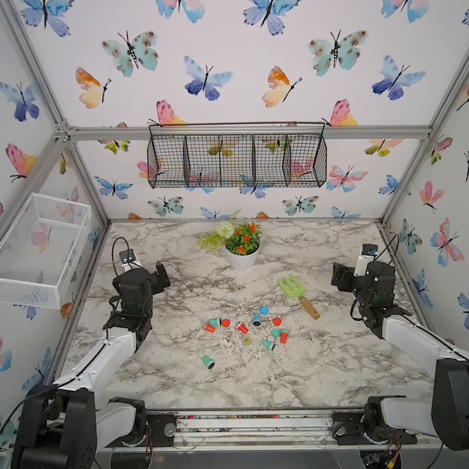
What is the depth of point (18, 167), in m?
0.796
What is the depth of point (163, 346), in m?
0.897
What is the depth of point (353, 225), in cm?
122.0
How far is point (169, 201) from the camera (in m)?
1.200
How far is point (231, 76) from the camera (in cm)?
84.9
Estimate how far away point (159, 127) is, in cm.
95.6
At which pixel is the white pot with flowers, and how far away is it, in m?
(240, 241), 0.972 m
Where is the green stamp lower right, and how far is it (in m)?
(270, 346), 0.876 m
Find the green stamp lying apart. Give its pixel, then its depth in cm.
(208, 362), 84.8 cm
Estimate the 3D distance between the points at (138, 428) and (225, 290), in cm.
48.0
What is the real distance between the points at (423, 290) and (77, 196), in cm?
129.1
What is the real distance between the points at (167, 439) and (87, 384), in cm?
39.8
